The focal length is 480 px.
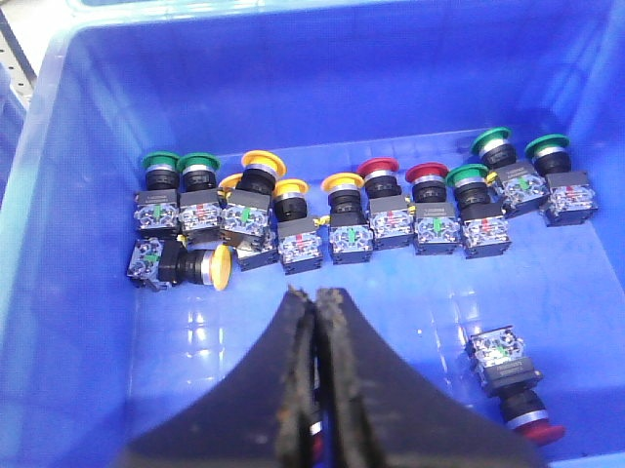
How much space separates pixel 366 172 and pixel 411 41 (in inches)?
4.50

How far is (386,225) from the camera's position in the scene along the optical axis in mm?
402

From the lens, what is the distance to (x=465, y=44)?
0.386 meters

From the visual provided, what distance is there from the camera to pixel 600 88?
0.394 m

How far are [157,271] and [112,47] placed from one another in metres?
0.172

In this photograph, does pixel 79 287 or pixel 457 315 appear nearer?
pixel 79 287

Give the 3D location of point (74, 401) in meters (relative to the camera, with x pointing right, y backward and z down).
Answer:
(-0.140, -0.284, 0.111)

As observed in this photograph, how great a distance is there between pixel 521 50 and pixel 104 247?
0.364m

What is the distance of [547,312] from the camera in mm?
386

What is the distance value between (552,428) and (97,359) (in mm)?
307

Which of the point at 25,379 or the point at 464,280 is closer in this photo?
the point at 25,379

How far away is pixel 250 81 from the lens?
392 mm

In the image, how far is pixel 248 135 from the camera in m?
0.450

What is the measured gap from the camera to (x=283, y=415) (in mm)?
61

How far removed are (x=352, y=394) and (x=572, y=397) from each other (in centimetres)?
35.7

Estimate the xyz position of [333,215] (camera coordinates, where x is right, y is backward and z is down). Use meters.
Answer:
(0.017, -0.406, 0.003)

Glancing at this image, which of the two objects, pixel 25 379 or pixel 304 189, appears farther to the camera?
pixel 304 189

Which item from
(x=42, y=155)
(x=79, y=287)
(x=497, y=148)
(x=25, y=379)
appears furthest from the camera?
(x=497, y=148)

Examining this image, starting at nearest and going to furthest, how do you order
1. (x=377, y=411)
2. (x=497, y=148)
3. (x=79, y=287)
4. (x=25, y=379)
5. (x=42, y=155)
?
(x=377, y=411)
(x=25, y=379)
(x=42, y=155)
(x=79, y=287)
(x=497, y=148)

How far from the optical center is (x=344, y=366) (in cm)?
7.8

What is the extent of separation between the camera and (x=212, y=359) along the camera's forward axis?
37.5 cm

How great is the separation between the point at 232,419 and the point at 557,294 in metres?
0.395

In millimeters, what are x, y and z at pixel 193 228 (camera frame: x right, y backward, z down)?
(-100, -400, 14)
